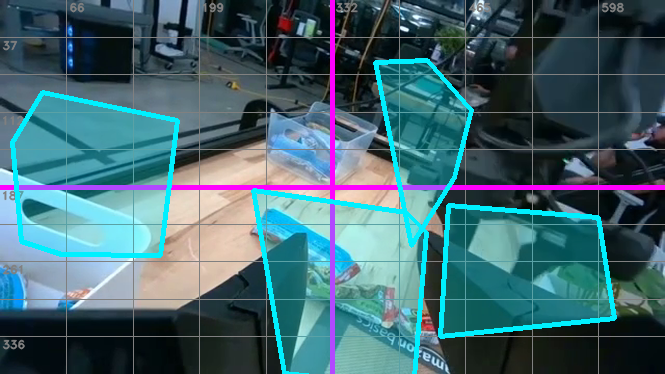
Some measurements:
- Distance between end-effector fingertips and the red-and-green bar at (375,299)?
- 8.8 in
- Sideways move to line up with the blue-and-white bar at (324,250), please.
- left 0.8 in
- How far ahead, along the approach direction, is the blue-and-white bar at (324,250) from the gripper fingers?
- 8.1 in
